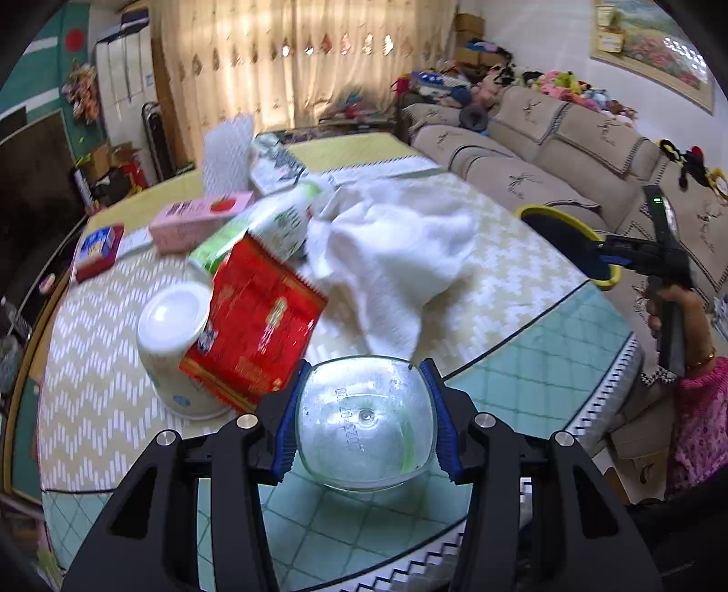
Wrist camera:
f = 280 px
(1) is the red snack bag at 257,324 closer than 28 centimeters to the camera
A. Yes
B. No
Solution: A. Yes
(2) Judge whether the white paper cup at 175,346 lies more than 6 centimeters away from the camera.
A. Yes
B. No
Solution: A. Yes
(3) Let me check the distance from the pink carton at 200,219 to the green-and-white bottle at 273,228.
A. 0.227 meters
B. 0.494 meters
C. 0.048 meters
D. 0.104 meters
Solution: D. 0.104 meters
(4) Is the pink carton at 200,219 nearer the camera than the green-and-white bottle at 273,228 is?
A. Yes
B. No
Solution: B. No
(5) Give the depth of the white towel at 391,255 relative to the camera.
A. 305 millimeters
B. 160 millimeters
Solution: B. 160 millimeters
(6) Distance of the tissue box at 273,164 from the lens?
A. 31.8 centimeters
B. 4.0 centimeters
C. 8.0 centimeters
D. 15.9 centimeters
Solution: A. 31.8 centimeters
